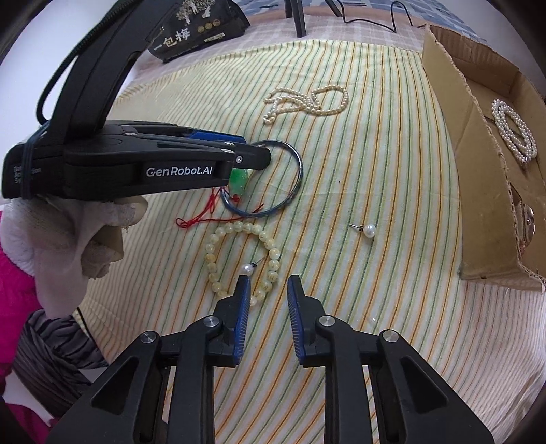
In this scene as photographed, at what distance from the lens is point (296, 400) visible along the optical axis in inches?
4.16

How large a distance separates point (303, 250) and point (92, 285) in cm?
27.9

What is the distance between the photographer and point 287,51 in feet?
0.688

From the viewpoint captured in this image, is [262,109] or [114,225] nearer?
[114,225]

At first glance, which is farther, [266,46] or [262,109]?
[266,46]

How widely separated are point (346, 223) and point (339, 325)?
0.075 meters

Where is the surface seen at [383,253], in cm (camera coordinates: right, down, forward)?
(7.2, 1.7, 11.8)

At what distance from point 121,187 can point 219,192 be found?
10.5cm

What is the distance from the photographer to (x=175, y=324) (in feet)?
0.490

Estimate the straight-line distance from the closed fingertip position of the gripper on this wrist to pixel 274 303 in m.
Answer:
0.014

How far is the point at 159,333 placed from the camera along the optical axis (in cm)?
15.2

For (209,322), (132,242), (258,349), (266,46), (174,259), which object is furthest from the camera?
(266,46)

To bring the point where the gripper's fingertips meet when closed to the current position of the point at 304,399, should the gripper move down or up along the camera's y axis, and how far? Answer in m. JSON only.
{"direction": "down", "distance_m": 0.079}

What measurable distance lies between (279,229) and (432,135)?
153mm

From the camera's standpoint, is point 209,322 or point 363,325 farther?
point 363,325

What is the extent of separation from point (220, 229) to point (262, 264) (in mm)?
44

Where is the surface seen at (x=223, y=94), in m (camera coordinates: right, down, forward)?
(-0.055, -0.162, 0.215)

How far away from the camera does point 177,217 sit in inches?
6.97

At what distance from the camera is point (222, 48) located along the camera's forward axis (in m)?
0.276

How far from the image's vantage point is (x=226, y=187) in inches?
6.61

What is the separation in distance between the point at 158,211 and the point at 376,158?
0.656ft

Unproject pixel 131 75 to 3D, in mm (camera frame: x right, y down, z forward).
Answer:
(-399, -442, 394)

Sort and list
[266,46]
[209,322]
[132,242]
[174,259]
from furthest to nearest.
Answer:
[266,46]
[132,242]
[174,259]
[209,322]

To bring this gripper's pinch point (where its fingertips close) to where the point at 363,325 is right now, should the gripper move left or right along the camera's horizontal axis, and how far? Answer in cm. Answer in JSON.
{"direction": "right", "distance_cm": 5.7}

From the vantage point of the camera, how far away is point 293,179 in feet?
0.496

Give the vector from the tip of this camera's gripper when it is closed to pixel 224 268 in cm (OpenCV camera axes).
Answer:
(-3.4, -0.6, 2.0)

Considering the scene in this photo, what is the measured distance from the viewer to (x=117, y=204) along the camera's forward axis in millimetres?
97
